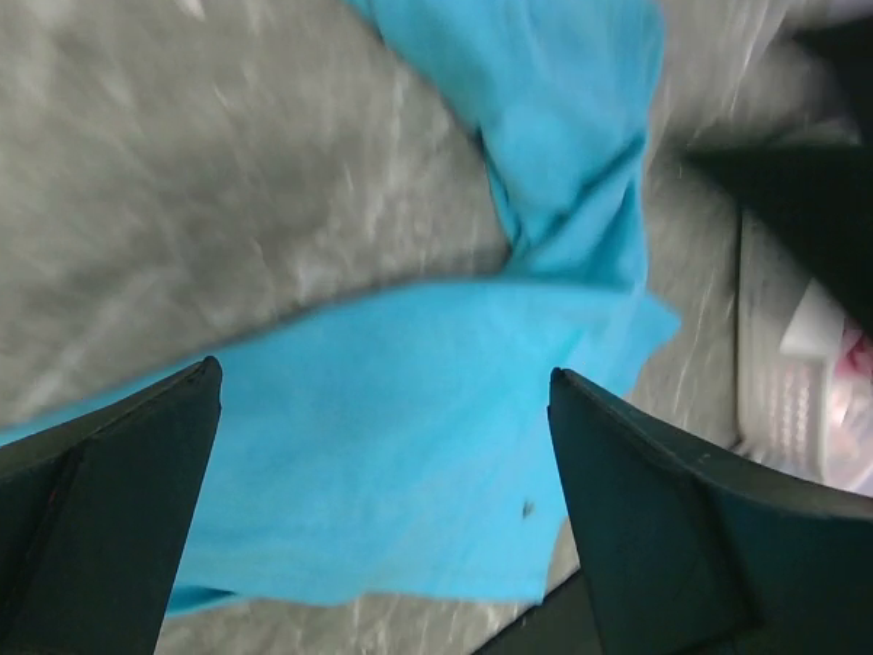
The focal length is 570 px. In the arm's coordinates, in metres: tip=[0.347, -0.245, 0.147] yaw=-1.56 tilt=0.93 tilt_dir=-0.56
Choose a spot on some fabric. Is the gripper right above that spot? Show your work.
Fabric: at (384, 452)
Spot straight below the gripper: (224, 313)
Error right in the picture ≈ 0.085 m
Error up in the picture ≈ -0.085 m
Picture right, in the arm's axes = (cos(yaw), sin(yaw)) = (cos(-1.56), sin(-1.56)) = (0.011, -1.000)
Picture up, in the arm's axes = (-sin(yaw), cos(yaw)) = (1.000, 0.011)
Move = error right · picture right + error up · picture up = 0.085 · (0.011, -1.000) + (-0.085) · (1.000, 0.011) = (-0.084, -0.086) m
New position = tip + move = (0.347, -0.245) + (-0.084, -0.086) = (0.263, -0.331) m
Distance to move = √((-0.084)² + (-0.086)²) = 0.120 m
Lined up (within 0.02 m)? 0.120 ≥ 0.02, so no
